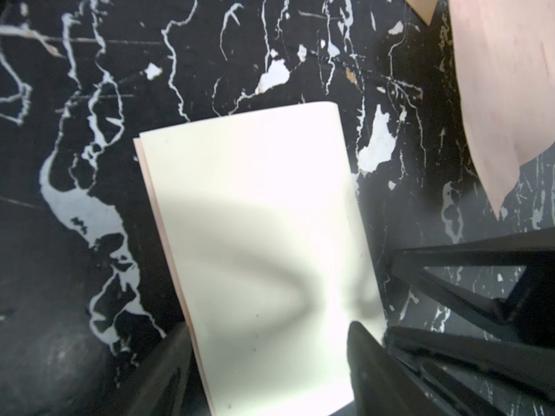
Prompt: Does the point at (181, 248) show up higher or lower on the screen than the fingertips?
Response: higher

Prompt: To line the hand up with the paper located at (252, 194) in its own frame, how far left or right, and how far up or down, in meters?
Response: 0.008m to the left; 0.042m up

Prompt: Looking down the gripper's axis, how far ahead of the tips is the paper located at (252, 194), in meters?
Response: ~0.037m

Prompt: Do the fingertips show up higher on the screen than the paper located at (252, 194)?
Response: no

